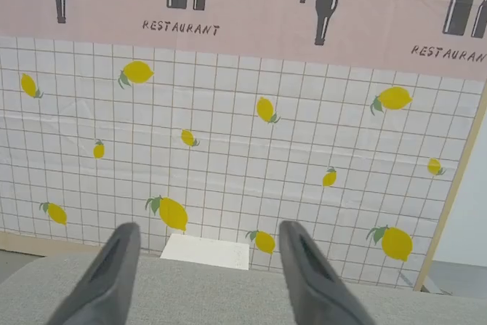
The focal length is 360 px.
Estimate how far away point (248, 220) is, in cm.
95.7
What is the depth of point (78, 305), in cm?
7.8
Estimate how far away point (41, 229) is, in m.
1.074
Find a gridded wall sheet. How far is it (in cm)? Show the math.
Location: (107, 150)
Opposite edges: (200, 236), (221, 54)
Apparent size = √((221 − 200)² + (236 − 54)²) = 183 px
Actual size ≈ 46.8 cm
Distance from the camera = focal length × actual size ÷ apparent size = 360 × 46.8 ÷ 183 = 92.1 cm
